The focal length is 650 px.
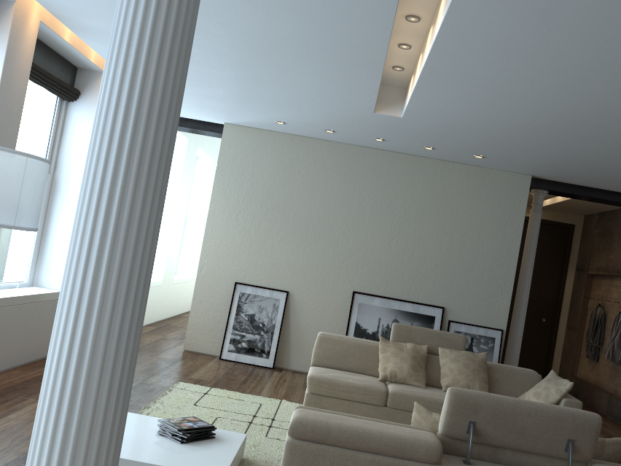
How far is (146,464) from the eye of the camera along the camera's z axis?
3612mm

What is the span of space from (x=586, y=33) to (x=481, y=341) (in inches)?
203

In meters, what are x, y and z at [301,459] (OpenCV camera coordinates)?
(-0.04, 1.09, 3.11)

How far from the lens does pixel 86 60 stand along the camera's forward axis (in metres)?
6.47

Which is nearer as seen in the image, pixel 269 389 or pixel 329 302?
pixel 269 389

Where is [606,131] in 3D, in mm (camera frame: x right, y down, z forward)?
(2577, -883, 5591)

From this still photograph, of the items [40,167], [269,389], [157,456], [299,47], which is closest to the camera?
[40,167]

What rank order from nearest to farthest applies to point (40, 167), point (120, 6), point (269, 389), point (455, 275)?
point (120, 6) → point (40, 167) → point (269, 389) → point (455, 275)

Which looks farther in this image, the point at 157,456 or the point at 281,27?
the point at 281,27

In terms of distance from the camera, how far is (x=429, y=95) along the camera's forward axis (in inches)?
216

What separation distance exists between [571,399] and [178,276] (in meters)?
8.09

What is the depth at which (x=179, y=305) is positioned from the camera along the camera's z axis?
39.1 ft

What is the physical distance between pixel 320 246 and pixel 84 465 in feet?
23.3

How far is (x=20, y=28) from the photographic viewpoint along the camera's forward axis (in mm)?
5106

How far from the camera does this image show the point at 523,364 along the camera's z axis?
11076 mm

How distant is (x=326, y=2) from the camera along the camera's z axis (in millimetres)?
3901

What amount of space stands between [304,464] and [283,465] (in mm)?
100

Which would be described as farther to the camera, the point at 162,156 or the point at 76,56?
the point at 76,56

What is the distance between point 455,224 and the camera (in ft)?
27.1

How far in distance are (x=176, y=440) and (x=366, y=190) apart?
4904 millimetres

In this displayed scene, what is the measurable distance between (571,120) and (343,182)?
341cm

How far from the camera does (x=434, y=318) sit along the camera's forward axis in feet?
26.8

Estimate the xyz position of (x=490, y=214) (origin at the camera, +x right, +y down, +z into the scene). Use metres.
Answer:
(2.31, -0.23, 8.23)
